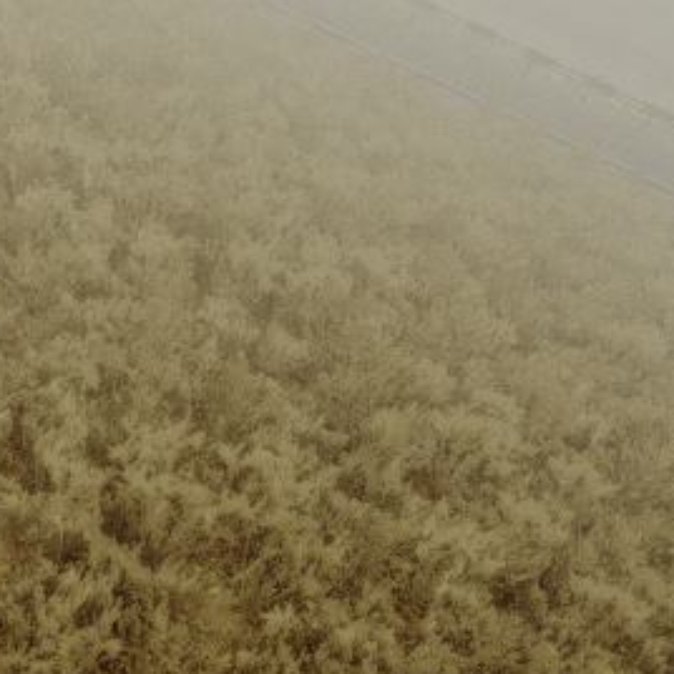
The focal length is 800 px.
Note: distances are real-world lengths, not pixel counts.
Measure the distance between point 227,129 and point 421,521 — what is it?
7.06 metres

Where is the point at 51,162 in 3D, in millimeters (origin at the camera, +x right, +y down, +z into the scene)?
(-2759, -1642, 7725)

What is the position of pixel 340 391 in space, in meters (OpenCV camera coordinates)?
(0.01, 0.42, 5.94)

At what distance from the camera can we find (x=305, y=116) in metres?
12.7

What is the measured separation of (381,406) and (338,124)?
25.5 feet

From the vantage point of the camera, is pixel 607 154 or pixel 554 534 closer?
pixel 554 534

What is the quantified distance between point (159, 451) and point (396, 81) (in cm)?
1416

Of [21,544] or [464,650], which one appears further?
[464,650]

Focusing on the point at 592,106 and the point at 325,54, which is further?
the point at 592,106

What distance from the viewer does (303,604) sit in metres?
4.52

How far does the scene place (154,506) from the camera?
4.28 metres

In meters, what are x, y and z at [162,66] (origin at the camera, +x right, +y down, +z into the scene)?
(-2.59, -3.84, 12.02)

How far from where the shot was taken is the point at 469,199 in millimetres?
11841

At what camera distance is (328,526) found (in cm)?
524

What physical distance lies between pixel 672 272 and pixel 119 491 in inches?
427

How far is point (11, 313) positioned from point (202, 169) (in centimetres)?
441

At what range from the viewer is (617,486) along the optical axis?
6518mm

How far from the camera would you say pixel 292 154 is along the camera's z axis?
1072 cm

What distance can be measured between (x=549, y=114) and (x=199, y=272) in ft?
53.7

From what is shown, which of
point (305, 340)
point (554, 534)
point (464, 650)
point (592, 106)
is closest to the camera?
point (464, 650)

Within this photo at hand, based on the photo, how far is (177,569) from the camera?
4.31 meters

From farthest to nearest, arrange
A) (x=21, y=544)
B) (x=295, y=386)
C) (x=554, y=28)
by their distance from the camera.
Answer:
(x=554, y=28), (x=295, y=386), (x=21, y=544)
